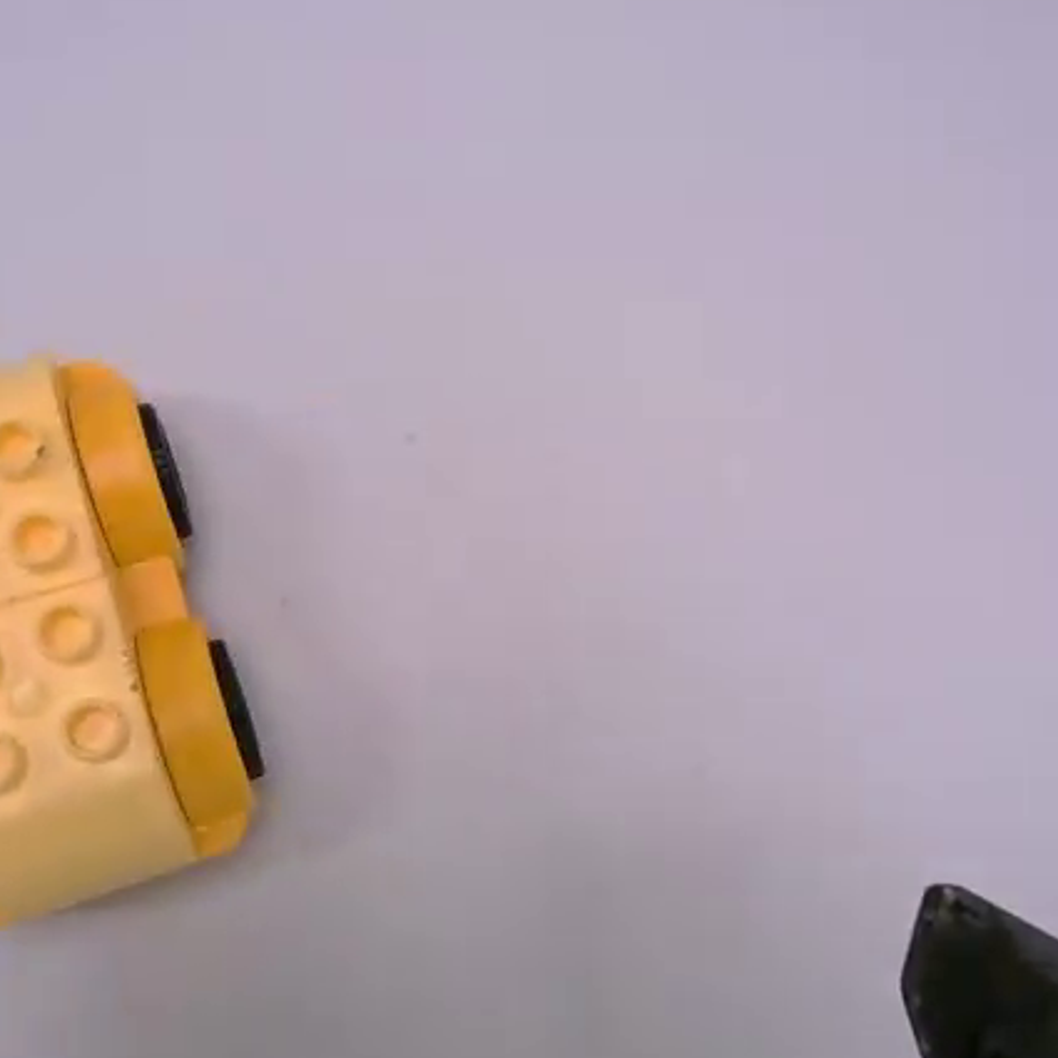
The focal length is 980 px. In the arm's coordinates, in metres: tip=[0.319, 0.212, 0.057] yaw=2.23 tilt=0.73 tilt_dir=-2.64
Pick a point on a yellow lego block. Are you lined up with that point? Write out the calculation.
Yellow lego block: pixel (68, 753)
Where the gripper would land if lowered straight down: (368, 903)
Error right in the image ≈ -0.049 m
Error up in the image ≈ 0.024 m
Image right, in the arm's axes = (cos(yaw), sin(yaw)) = (cos(2.23), sin(2.23)) = (-0.612, 0.790)
Image up, in the arm's axes = (-sin(yaw), cos(yaw)) = (-0.790, -0.612)
Move = error right × image right + error up × image up = -0.049 × (-0.612, 0.790) + 0.024 × (-0.790, -0.612) = (0.011, -0.053) m
Target = tip + move = (0.319, 0.212) + (0.011, -0.053) = (0.330, 0.159) m
Distance to move = √(0.011² + (-0.053)²) = 0.054 m
Lined up (within 0.02 m)? 0.054 ≥ 0.02, so no
